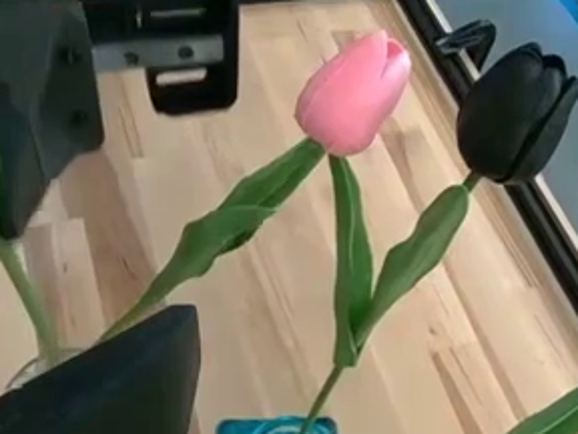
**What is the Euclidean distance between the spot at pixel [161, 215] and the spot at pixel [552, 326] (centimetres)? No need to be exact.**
33 cm

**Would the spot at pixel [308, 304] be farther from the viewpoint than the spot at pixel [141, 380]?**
yes

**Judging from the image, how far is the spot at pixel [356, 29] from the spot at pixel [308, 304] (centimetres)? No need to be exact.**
33 cm

